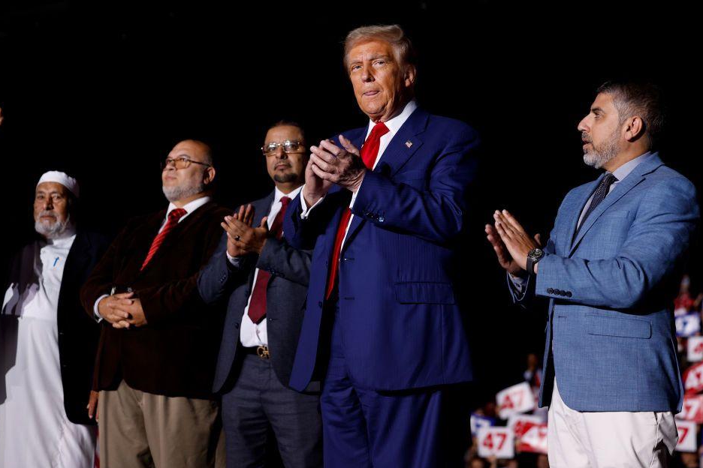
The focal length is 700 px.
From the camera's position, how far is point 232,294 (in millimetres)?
2808

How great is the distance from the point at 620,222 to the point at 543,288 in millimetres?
288

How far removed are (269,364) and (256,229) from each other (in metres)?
0.52

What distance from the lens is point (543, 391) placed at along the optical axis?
6.79 ft

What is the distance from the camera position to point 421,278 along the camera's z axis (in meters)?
1.93

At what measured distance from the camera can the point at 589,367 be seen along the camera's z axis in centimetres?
187

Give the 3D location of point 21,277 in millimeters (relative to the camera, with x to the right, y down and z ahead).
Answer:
(-1599, 213, 3397)

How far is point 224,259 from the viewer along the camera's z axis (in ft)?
8.85

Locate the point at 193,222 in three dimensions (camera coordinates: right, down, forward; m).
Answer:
(-0.70, -0.05, 3.08)

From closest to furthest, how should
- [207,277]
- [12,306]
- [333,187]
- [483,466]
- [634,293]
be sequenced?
[634,293], [333,187], [207,277], [12,306], [483,466]

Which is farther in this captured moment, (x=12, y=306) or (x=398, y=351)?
(x=12, y=306)

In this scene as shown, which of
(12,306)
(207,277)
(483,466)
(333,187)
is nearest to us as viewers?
(333,187)

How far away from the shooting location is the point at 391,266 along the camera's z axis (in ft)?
6.36

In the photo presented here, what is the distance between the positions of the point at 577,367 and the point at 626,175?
22.5 inches

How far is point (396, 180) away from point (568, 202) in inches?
24.1

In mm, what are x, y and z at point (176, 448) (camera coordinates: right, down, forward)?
(-692, 853, 2788)

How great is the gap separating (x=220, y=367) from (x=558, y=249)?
53.7 inches

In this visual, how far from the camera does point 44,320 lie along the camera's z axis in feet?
10.9

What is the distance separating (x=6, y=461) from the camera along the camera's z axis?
3283mm

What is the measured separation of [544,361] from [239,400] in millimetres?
1191

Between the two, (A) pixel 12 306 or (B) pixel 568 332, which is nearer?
(B) pixel 568 332

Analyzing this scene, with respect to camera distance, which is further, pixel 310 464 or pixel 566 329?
pixel 310 464

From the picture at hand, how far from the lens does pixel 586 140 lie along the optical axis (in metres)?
2.13
